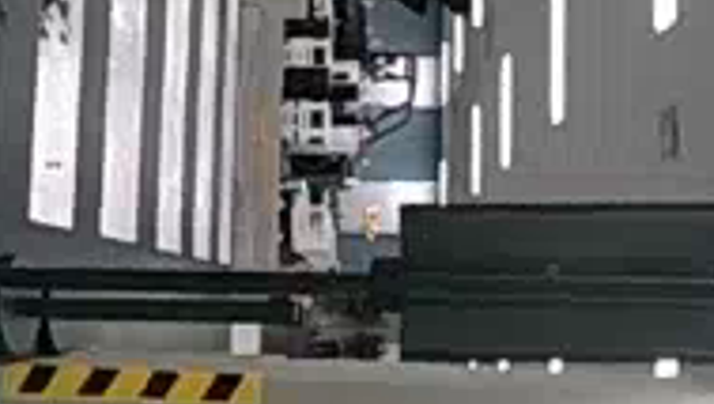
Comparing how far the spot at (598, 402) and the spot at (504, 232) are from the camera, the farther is the spot at (598, 402).
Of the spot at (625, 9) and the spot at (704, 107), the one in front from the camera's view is the spot at (704, 107).
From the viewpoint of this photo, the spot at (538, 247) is 1.75m away.
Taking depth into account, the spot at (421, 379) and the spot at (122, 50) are 2.04m apart.
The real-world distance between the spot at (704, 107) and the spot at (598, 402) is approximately 2.23m.
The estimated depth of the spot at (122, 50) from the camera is 3.59m.
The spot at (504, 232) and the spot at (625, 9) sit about 4.01m from each other.
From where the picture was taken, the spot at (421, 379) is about 2.51m away.
